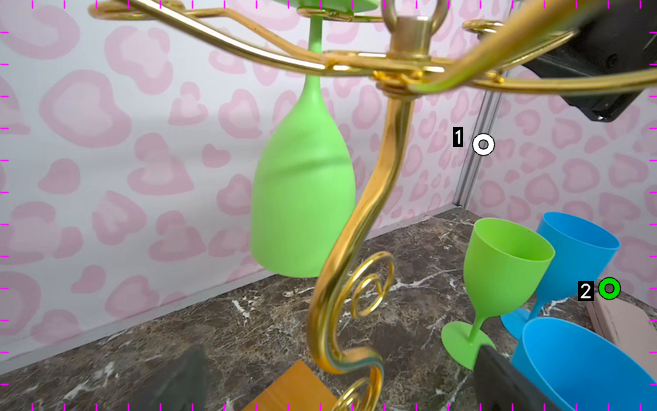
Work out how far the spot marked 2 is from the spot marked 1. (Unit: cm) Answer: Roughly 39.1 centimetres.
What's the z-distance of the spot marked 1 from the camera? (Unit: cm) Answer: Roughly 75.9 centimetres.
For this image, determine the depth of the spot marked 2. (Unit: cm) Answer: Roughly 54.6 centimetres.
